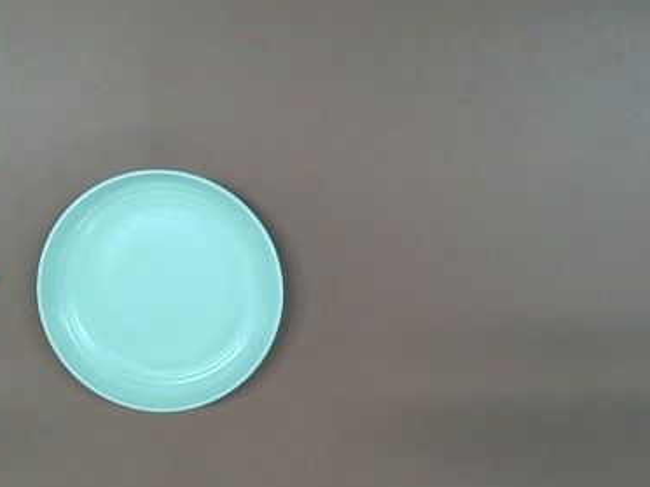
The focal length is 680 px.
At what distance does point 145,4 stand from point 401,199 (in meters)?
0.258

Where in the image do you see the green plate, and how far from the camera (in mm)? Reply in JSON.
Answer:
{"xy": [159, 292], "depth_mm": 553}

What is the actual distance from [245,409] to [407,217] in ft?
0.699

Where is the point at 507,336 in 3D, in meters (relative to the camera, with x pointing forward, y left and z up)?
(0.581, -0.153, -0.079)

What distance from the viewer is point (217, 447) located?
57.4 centimetres

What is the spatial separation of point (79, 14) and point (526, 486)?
54.6 centimetres

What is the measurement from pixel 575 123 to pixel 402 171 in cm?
14.4

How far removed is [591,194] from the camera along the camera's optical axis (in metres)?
0.575

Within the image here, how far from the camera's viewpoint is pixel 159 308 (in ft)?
1.820

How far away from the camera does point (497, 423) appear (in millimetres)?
588

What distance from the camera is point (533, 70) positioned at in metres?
0.562

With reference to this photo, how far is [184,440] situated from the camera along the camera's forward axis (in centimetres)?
57.2

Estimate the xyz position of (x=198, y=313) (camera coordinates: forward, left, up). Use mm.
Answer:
(557, 106, -59)

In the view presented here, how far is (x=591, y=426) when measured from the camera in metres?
0.593

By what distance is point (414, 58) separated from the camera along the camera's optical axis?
1.821 feet

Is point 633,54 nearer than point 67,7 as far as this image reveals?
No
